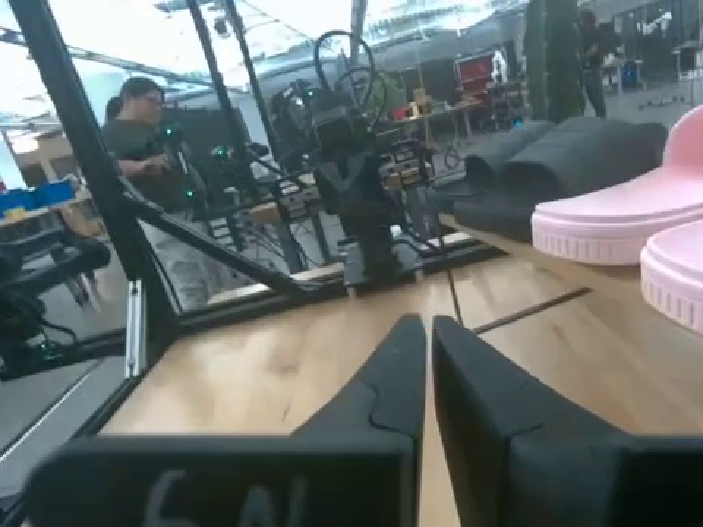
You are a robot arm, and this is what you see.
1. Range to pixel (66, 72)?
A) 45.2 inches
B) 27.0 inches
B
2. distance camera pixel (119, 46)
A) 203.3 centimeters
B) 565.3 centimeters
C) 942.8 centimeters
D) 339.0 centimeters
D
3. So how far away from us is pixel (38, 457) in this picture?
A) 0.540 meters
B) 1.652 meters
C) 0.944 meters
A
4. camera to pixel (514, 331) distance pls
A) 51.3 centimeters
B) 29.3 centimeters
A
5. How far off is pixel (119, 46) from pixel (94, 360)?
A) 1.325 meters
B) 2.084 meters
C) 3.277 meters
C
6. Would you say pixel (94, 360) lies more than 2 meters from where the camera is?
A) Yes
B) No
B
